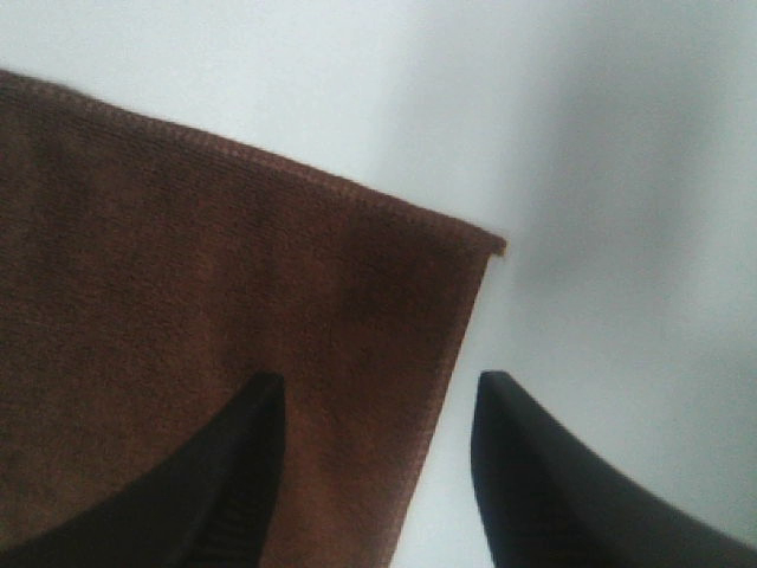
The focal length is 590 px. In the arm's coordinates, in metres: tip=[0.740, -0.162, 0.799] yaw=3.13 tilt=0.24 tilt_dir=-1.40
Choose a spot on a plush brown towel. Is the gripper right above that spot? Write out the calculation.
Plush brown towel: pixel (180, 260)
Spot straight below the gripper: (383, 347)
Gap right in the image ≈ -0.058 m
Gap up in the image ≈ 0.025 m
Image right, in the arm's axes = (cos(yaw), sin(yaw)) = (cos(3.13), sin(3.13)) = (-1.000, 0.012)
Image up, in the arm's axes = (-sin(yaw), cos(yaw)) = (-0.012, -1.000)
Move = gap right * image right + gap up * image up = -0.058 * (-1.000, 0.012) + 0.025 * (-0.012, -1.000) = (0.058, -0.026) m
Goal = tip + move = (0.740, -0.162) + (0.058, -0.026) = (0.798, -0.188) m
Length of the move = sqrt(0.058^2 + (-0.026)^2) = 0.064 m
Lined up (within 0.02 m)? 0.064 >= 0.02, so no
